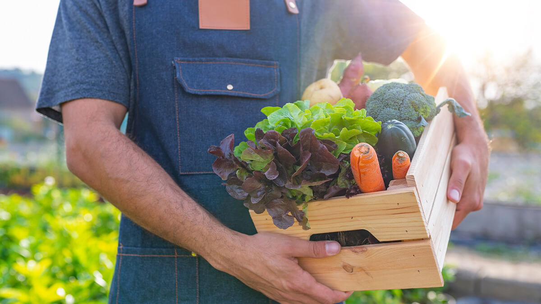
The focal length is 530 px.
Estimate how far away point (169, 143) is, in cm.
110.4
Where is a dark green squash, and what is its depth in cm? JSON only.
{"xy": [395, 139], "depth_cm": 90.7}
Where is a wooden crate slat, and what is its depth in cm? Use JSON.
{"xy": [360, 215], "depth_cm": 88.7}
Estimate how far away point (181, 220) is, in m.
0.986
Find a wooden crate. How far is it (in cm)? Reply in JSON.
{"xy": [389, 222], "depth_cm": 87.1}
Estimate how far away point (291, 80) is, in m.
1.183
